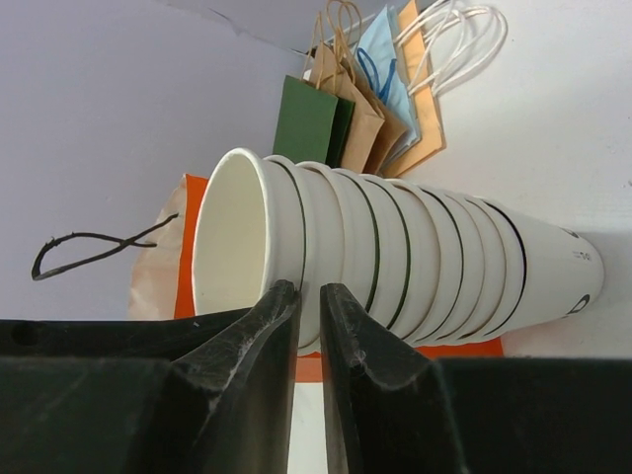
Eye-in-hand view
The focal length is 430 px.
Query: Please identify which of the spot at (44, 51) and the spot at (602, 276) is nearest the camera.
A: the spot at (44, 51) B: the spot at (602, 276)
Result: B
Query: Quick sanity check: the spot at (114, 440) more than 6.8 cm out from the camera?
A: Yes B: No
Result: B
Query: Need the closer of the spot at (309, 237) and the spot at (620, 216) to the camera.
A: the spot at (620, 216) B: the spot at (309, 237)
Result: B
